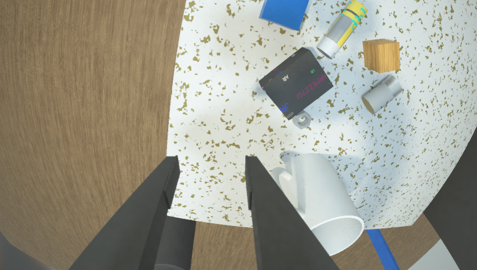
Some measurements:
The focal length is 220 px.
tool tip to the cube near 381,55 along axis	9.8cm
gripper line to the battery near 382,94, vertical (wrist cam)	Up by 1.1cm
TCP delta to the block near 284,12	Right by 6.2cm; up by 8.7cm; forward by 10.9cm
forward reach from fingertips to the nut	12.7cm
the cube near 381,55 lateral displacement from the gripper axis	Right by 17.0cm
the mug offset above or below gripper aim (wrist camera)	Down by 8.6cm
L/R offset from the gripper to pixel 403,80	Right by 24.2cm
